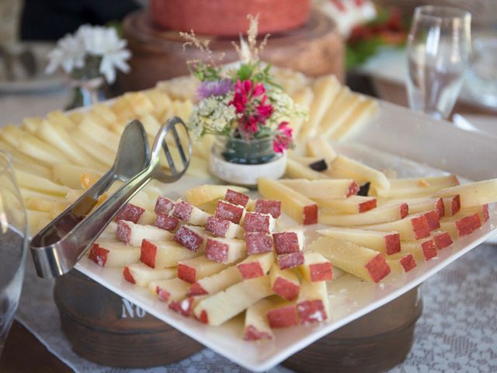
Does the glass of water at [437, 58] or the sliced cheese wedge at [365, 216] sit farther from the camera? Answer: the glass of water
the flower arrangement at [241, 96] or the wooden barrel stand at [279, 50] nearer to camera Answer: the flower arrangement
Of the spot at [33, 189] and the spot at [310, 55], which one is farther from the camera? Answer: the spot at [310, 55]
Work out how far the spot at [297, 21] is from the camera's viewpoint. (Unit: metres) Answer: about 1.501 m
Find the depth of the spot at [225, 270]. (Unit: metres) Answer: about 0.846 m
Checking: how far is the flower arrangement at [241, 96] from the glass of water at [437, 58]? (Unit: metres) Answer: about 0.318 m
